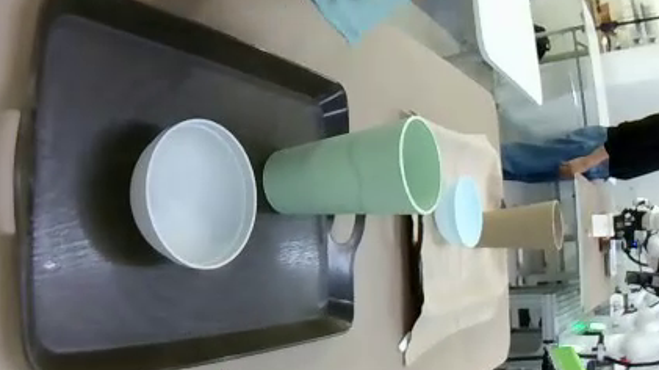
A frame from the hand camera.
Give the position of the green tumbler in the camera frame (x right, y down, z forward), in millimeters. (26, 2, 496)
